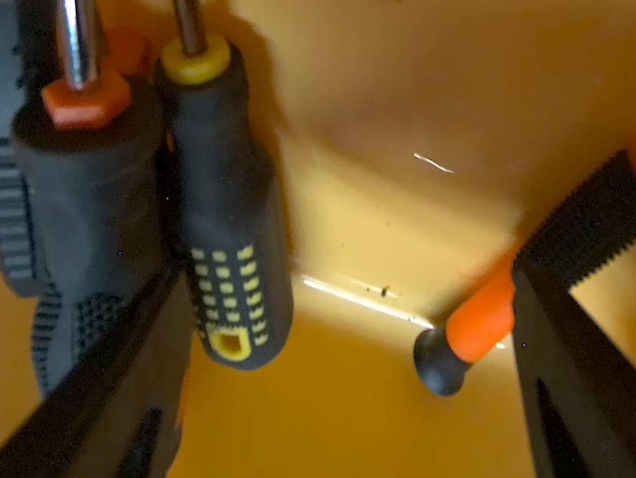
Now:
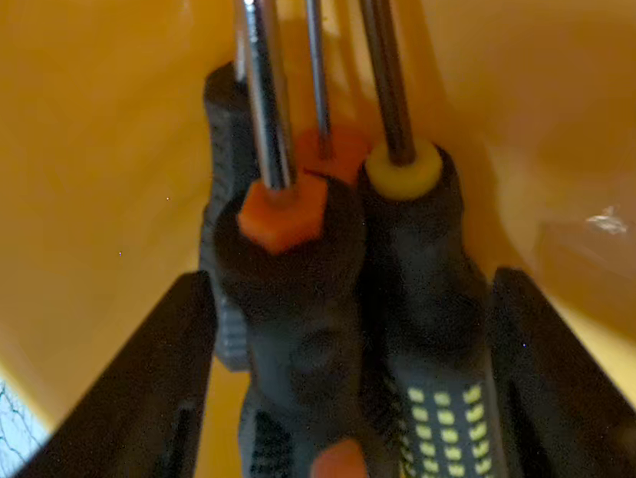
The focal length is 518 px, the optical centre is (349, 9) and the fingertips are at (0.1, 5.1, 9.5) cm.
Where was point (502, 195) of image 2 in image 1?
[280, 78]
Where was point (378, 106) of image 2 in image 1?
[170, 5]
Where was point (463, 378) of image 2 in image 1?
[238, 239]
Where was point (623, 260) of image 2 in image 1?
[378, 121]
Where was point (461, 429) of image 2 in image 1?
[236, 282]
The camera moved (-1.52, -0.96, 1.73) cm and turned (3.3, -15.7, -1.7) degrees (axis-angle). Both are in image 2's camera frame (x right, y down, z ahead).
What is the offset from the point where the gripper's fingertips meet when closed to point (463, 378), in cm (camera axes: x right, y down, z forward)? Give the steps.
Same point in image 1: (238, 239)
Lens distortion: small
Without the rotation = (238, 239) rotated by (-3.3, 15.7, 1.7) degrees = (373, 269)
Disparity in y = 269 - 378 = -109 px
Pixels from centre = 269 - 9 = 260 px
Depth = (focal length * move down - pixels from centre * move ahead) / disparity = (518 * (-0.96) - 260 * 1.73) / (-109) = (-497.28 - 449.8) / (-109) = -947.08 / (-109) = 8.7 cm
Right of the camera: about 1.9 cm
Down from the camera: about 5.8 cm
From the fingertips = (right, down, depth) - fingertips = (1.9, 5.8, 8.7) - (0.1, 5.1, 9.5) = (1.8, 0.7, -0.8) cm
Between the fingers? yes
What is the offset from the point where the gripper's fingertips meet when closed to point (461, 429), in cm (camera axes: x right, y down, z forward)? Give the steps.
Same point in image 1: (236, 282)
Lens distortion: small
Without the rotation = (236, 282) rotated by (-3.3, 15.7, 1.7) degrees = (370, 313)
Disparity in y = 313 - 429 = -116 px
Pixels from centre = 313 - 9 = 304 px
Depth = (focal length * move down - pixels from centre * move ahead) / disparity = (518 * (-0.96) - 304 * 1.73) / (-116) = (-497.28 - 525.92) / (-116) = -1023.2 / (-116) = 8.8 cm
Right of the camera: about 1.9 cm
Down from the camera: about 6.7 cm
From the fingertips = (right, down, depth) - fingertips = (1.9, 6.7, 8.8) - (0.1, 5.1, 9.5) = (1.8, 1.6, -0.7) cm
Between the fingers? maybe
